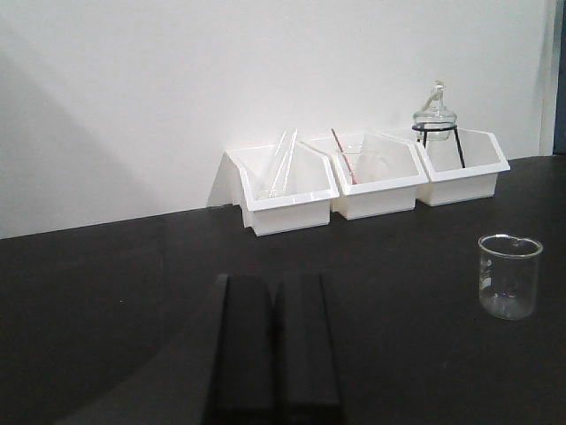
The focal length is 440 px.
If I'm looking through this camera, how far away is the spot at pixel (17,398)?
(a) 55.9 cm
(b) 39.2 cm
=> (b) 39.2 cm
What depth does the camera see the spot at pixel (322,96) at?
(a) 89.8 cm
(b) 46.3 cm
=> (a) 89.8 cm
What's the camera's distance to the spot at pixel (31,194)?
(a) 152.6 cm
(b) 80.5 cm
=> (b) 80.5 cm
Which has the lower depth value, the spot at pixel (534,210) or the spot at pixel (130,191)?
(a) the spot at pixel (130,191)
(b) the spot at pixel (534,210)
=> (b) the spot at pixel (534,210)
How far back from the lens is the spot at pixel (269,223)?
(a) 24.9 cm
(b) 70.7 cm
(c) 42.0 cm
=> (b) 70.7 cm
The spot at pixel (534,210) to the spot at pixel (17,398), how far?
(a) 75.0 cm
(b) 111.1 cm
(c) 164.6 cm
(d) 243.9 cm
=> (a) 75.0 cm
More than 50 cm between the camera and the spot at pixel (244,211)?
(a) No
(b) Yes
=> (b) Yes
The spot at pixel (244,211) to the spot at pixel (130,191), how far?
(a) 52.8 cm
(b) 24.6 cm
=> (b) 24.6 cm
